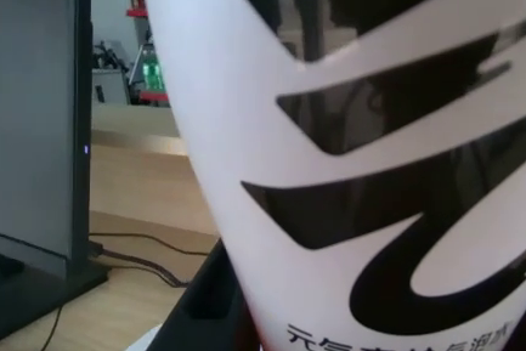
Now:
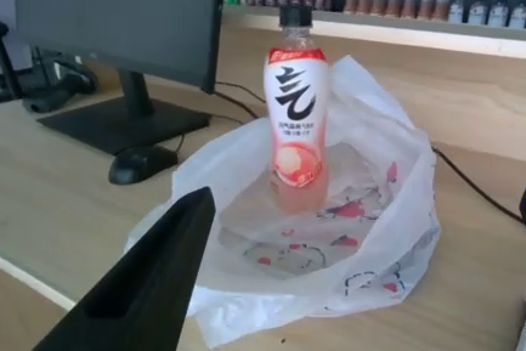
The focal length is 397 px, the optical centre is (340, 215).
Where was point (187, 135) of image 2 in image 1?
[69, 306]
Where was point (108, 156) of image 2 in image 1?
out of view
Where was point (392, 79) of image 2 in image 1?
hidden
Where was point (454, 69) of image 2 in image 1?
hidden
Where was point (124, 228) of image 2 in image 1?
out of view
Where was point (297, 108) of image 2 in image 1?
out of view
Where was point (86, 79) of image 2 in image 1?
out of view
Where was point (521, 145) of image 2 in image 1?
out of view
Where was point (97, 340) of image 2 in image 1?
on the gripper
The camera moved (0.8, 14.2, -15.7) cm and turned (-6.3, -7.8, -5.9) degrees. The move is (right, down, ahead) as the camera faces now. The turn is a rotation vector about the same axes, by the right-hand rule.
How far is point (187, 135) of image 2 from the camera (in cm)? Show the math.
Same point in image 1: (69, 306)
Lens distortion: small
With the camera's turn undone = (69, 306) rotated by (6.3, 7.8, 5.9) degrees = (140, 233)
Parallax in y = 233 - 135 = 98 px
Pixels from centre = 233 - 215 = 18 px
Depth = (focal length * move down - pixels from centre * move ahead) / parallax = (397 * 14.2 - 18 * (-15.7)) / 98 = (5637.4 - (-282.6)) / 98 = 5920 / 98 = 60.4 cm
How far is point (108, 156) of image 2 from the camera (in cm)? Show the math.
Same point in image 1: out of view, so can't triangulate
Depth by eye ≈ 52.8 cm
